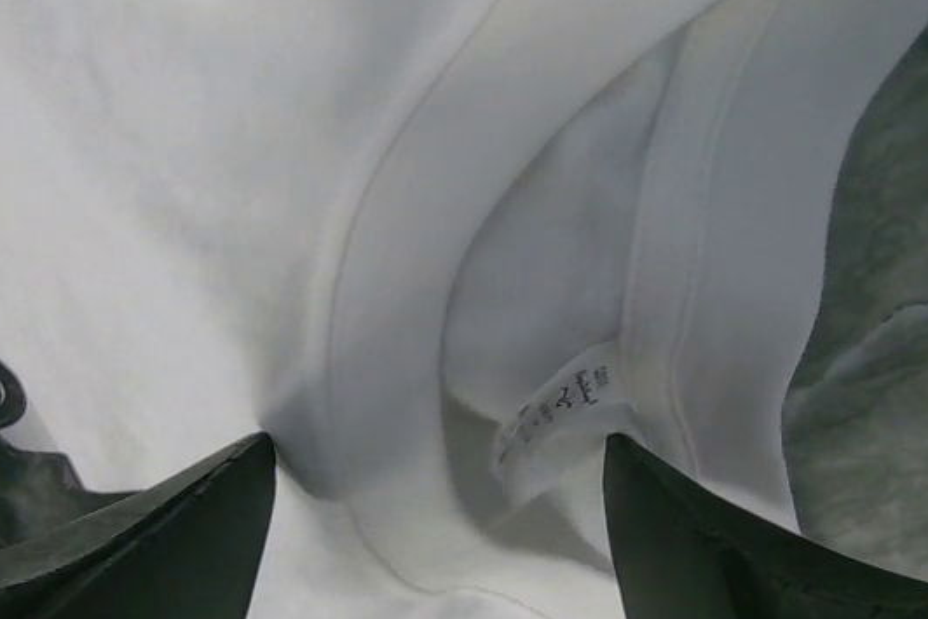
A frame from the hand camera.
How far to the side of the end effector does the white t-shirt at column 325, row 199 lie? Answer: 2.0 cm left
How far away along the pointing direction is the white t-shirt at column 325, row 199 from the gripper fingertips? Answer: 2.2 cm
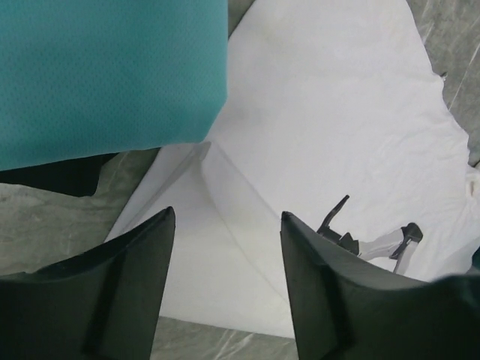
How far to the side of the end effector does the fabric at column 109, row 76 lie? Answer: 4.0 cm left
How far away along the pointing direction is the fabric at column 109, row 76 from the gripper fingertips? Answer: 1.1 cm
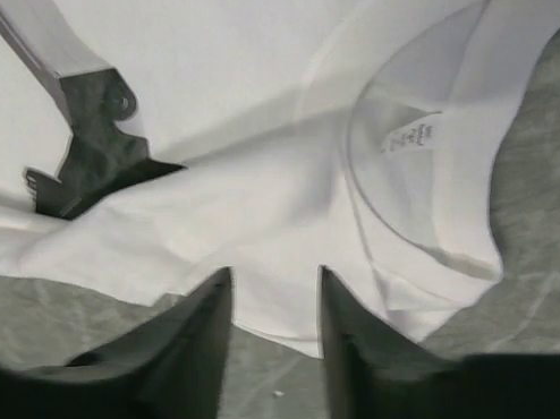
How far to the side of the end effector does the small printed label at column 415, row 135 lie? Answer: 6.6 cm right
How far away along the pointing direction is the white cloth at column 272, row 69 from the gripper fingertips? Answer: 10.7 cm
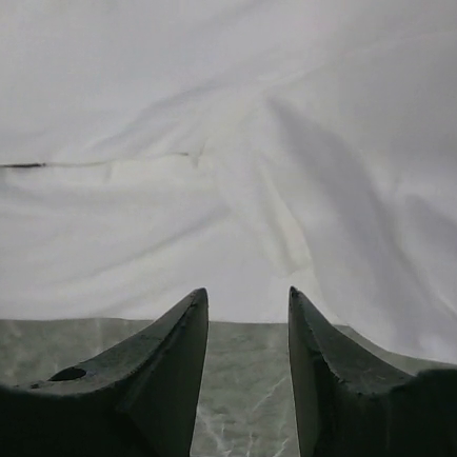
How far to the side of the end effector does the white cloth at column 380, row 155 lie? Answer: 7.0 cm right
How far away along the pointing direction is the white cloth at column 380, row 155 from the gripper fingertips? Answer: 10.3 cm
